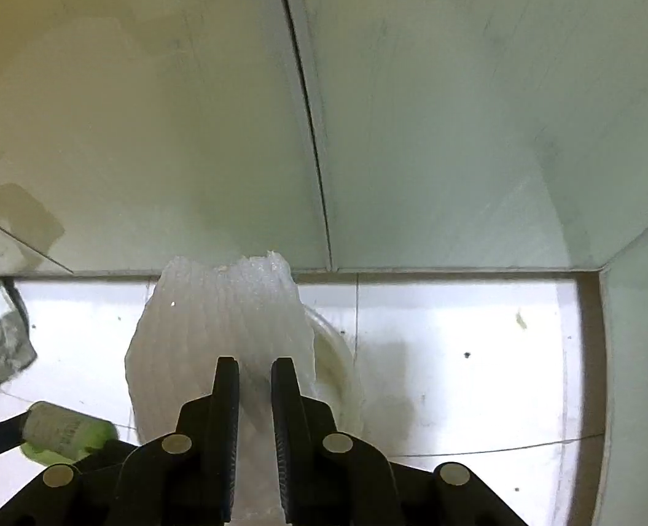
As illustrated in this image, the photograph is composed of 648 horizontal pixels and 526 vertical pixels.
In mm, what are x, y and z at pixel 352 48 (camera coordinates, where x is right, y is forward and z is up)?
(16, 141, 89)

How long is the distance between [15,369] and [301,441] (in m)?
0.616

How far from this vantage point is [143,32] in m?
0.123

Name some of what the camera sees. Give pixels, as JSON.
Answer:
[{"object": "white foam net sleeve", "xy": [220, 326]}]

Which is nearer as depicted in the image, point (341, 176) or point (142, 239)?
point (341, 176)

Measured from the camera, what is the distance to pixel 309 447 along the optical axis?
0.073 m

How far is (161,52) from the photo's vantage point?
0.135m

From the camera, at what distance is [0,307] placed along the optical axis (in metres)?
0.448

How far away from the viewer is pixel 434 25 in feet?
0.415

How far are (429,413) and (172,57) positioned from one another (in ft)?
1.407

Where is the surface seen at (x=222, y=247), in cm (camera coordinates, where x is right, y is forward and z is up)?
(-9.6, 35.1, 1.5)

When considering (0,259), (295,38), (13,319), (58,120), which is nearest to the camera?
(295,38)

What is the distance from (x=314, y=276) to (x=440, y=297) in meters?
0.162

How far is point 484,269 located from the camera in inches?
15.39

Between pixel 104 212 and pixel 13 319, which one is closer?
pixel 104 212

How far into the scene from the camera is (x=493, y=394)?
41.7cm

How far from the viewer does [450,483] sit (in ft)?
0.204

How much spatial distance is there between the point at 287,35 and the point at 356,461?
148 mm
